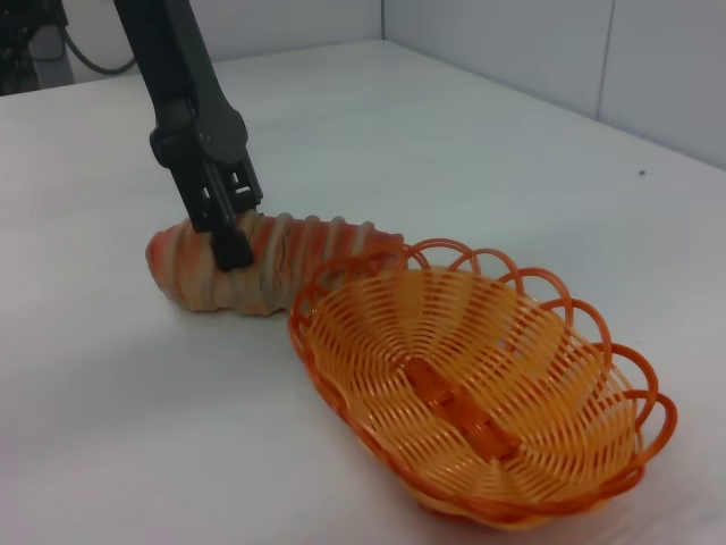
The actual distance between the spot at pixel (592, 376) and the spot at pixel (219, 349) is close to 18.6 cm.
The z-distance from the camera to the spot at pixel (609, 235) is 45.0 cm.
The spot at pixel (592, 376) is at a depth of 29.0 cm.
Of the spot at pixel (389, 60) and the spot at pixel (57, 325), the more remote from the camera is the spot at pixel (389, 60).
